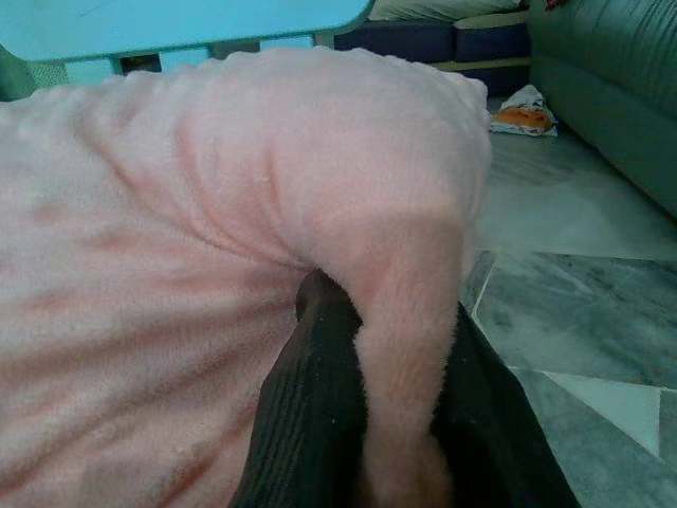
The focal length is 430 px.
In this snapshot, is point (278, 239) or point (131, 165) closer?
point (278, 239)

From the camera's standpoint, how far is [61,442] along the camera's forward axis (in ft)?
0.28

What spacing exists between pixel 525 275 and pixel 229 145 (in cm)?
84.4

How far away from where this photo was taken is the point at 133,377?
0.09 meters

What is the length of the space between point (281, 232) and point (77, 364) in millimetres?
52

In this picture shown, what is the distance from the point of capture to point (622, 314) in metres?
0.74

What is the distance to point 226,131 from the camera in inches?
4.26

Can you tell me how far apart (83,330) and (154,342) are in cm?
1.6

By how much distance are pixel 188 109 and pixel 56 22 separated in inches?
14.89

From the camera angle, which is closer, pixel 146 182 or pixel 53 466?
pixel 53 466

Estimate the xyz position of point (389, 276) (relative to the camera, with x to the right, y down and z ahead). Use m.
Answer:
(0.008, 0.004, 0.062)

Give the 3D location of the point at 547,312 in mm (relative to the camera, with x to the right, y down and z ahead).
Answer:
(372, 110, 762)

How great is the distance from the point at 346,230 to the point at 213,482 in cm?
5.6

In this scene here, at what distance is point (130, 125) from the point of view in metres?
0.14

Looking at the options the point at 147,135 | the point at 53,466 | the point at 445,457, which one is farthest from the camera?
the point at 147,135

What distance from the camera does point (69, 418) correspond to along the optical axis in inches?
3.42

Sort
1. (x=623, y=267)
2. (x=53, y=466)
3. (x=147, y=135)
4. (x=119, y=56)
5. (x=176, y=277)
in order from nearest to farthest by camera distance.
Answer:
(x=53, y=466) → (x=176, y=277) → (x=147, y=135) → (x=119, y=56) → (x=623, y=267)

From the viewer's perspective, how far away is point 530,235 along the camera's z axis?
95.6cm

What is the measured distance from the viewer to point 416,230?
64mm

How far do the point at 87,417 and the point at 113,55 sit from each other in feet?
1.35

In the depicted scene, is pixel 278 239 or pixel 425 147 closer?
pixel 425 147

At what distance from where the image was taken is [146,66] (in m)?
0.42

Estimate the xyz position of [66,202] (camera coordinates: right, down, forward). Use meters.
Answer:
(-0.076, -0.013, 0.120)
